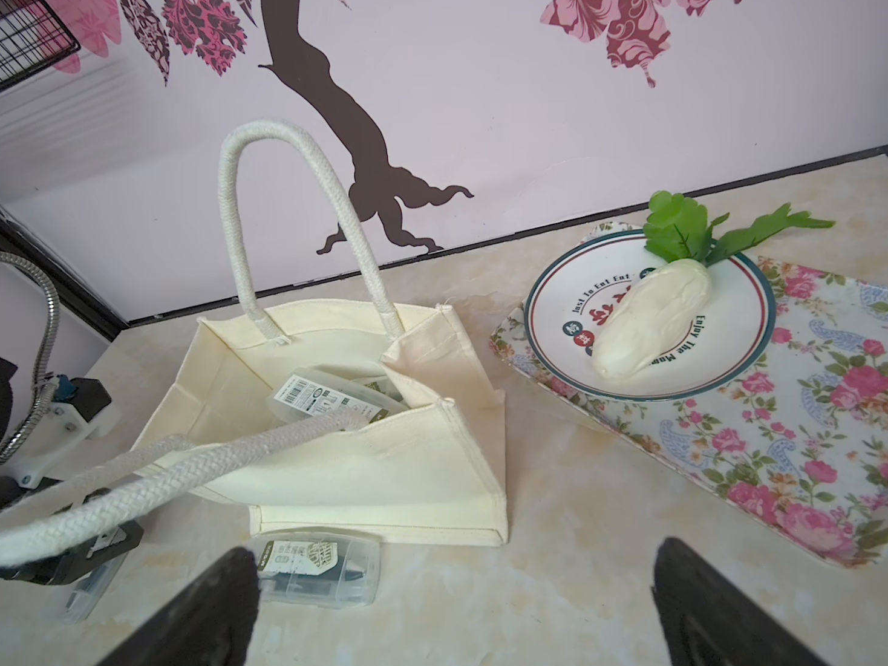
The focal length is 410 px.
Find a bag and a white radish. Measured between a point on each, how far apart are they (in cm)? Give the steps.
Bag: at (404, 479), depth: about 25.9 cm
White radish: at (662, 303), depth: about 32.4 cm
Difference in the image plane: about 22.6 cm
Depth difference = 32.4 - 25.9 = 6.5 cm
Total distance = sqrt(difference in the image plane^2 + depth difference^2) = sqrt(22.6^2 + 6.5^2) = 23.5 cm
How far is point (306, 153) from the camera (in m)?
0.227
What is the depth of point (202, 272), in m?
0.668
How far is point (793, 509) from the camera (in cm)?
25.6
